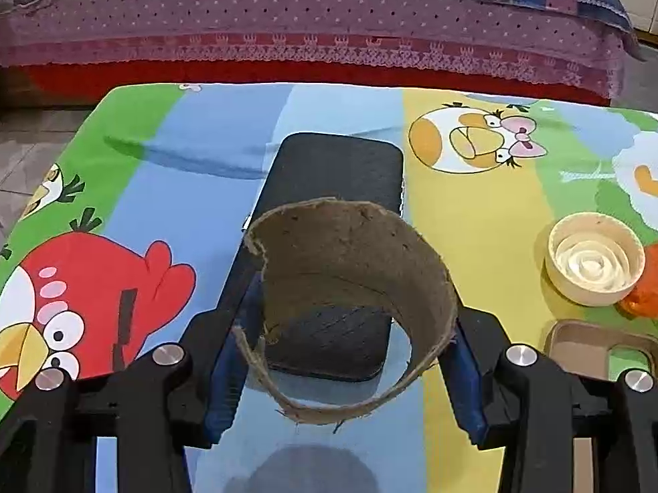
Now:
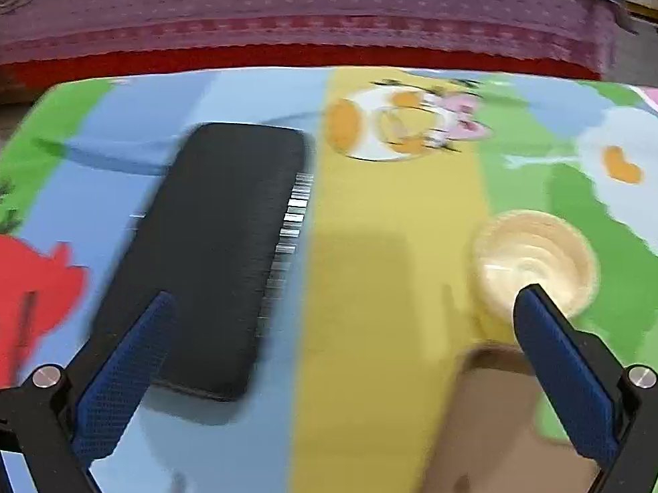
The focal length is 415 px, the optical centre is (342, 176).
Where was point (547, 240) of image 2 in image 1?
[603, 239]
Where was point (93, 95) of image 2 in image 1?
[168, 99]
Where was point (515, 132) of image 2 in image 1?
[564, 152]
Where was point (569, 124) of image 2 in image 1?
[607, 146]
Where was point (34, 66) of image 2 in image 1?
[52, 69]
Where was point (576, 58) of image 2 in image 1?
[586, 84]
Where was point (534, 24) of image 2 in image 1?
[549, 50]
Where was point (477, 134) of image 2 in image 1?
[535, 152]
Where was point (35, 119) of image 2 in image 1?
[100, 119]
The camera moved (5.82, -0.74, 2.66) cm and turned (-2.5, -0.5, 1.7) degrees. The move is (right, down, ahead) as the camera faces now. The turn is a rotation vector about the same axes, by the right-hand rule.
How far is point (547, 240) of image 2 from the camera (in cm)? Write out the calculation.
Same point in image 1: (603, 239)
Lens distortion: too large to triangulate
Depth ≈ 18.1 cm
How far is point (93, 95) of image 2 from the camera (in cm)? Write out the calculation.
Same point in image 1: (168, 99)
Lens distortion: too large to triangulate
Depth ≈ 30.3 cm
